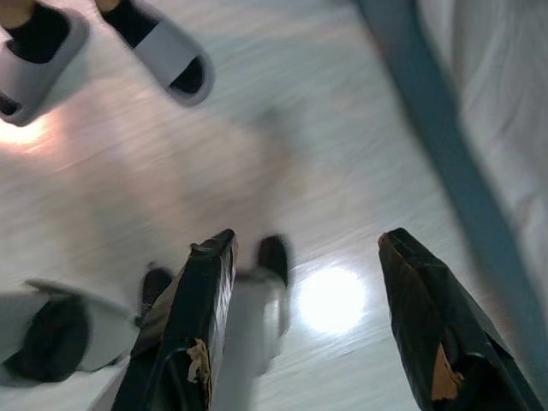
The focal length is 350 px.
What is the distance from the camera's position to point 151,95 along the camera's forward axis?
66.9cm

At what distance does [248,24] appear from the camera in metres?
0.68

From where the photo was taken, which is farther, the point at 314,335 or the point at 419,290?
the point at 314,335

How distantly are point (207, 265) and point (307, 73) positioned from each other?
64.6 centimetres

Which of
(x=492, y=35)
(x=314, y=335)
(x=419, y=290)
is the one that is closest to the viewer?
(x=419, y=290)

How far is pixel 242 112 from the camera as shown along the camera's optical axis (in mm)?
664

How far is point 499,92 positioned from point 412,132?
12.10 inches

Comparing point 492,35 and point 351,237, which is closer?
point 492,35

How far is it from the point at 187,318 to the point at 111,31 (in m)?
0.76

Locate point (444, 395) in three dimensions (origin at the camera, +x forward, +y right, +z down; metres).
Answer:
(0.067, 0.034, 0.038)

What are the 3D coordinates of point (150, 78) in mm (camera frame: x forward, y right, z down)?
(672, -236, -235)

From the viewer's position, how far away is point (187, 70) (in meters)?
0.67

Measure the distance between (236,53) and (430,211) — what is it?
474 millimetres

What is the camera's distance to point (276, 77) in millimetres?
668

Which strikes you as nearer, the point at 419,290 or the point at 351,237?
the point at 419,290

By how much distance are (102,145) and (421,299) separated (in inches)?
28.14

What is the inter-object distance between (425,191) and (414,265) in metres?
0.62

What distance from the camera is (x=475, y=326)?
2.59 inches

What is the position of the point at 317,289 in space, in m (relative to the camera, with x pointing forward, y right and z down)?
(0.645, 0.084, 0.168)

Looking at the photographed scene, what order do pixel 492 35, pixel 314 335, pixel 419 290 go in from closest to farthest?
pixel 419 290 < pixel 492 35 < pixel 314 335

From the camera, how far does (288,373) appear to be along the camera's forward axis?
637 mm

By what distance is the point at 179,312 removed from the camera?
0.224 feet

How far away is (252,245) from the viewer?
65.1 cm
